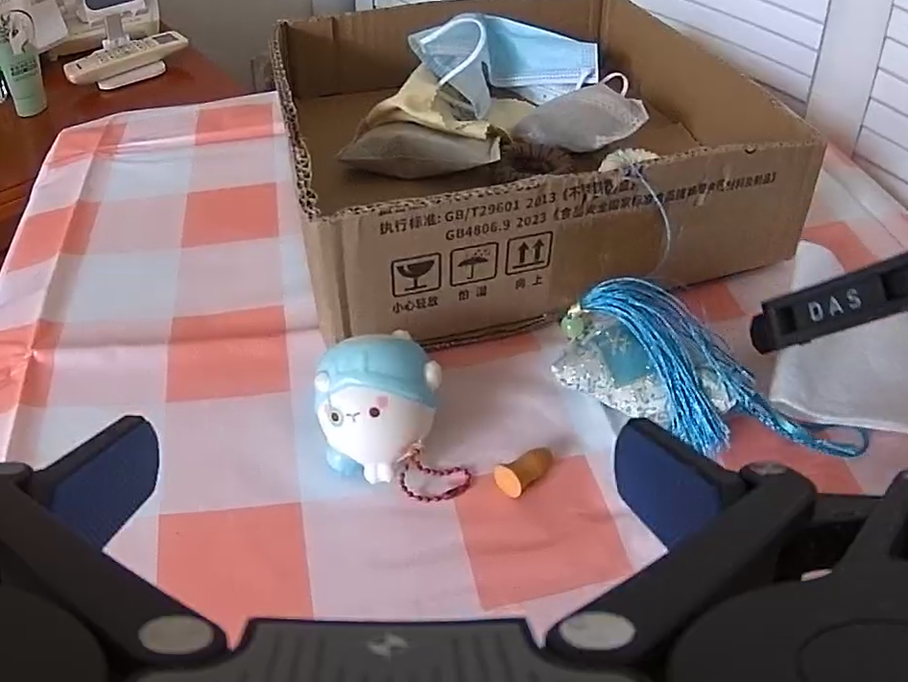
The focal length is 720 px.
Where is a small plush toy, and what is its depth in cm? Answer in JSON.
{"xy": [375, 387], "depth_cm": 24.7}
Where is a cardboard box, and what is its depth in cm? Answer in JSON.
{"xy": [461, 256], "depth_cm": 28.5}
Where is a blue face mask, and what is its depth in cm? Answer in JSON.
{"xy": [477, 53], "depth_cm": 44.6}
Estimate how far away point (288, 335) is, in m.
0.325
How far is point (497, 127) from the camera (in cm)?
40.2
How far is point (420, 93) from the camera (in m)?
0.393
